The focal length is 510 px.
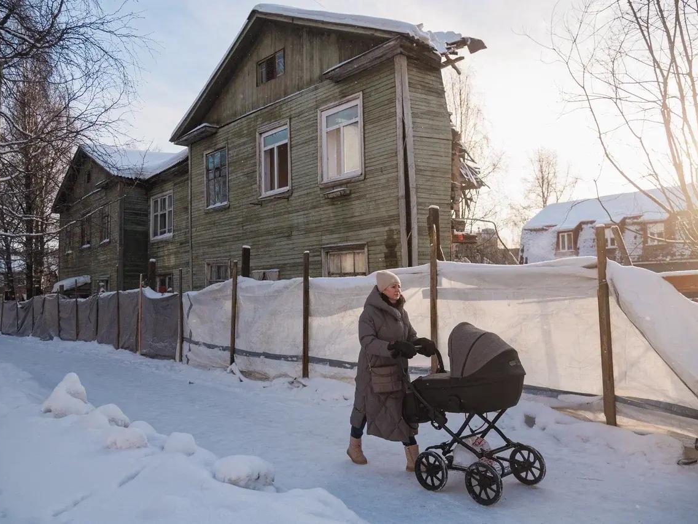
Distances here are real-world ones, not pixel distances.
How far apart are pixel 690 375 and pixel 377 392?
8.43ft

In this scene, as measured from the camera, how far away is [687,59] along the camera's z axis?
6575 millimetres

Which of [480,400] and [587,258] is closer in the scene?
[480,400]

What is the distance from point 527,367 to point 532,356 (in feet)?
0.45

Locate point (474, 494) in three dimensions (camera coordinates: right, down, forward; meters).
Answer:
(0.94, 1.74, 3.84)

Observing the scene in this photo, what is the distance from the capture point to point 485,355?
380cm

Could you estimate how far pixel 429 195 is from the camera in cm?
1129

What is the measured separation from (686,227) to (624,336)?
2844mm

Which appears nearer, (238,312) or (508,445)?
(508,445)

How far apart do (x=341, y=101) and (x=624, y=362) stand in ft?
29.8

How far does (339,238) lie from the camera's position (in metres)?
12.3

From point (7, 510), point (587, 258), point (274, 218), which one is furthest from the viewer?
point (274, 218)

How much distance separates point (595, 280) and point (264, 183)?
10.7m

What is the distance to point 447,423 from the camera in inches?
232

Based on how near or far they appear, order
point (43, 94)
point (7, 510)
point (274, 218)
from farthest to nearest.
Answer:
point (274, 218) > point (43, 94) > point (7, 510)

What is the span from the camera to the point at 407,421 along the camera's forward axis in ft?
14.3

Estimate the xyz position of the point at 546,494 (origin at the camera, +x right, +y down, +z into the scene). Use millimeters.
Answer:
(1525, 1801, 3968)

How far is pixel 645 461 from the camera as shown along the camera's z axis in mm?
4560

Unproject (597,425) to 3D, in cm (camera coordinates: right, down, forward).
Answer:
(253, 166, 522)

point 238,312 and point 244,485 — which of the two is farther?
point 238,312

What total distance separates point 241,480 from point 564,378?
3.77 meters

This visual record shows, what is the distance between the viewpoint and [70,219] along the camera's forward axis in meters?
9.74

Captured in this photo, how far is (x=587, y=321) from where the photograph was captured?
5606 millimetres
